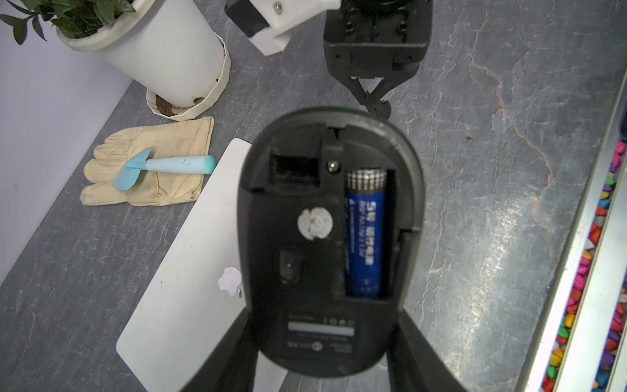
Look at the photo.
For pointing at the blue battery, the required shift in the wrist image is up.
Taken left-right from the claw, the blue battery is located 14 mm to the right.
